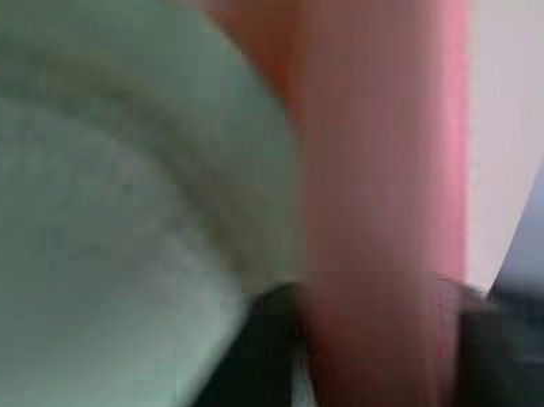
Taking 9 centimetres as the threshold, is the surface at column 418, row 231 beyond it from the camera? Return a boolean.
False
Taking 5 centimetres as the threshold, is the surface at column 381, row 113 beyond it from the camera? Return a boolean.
True
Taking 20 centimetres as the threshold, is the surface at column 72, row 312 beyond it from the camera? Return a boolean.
False
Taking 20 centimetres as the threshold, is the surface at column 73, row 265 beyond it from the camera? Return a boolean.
False
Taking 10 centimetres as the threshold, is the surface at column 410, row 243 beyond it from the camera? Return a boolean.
False
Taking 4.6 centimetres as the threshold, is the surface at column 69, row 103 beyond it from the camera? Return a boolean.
True
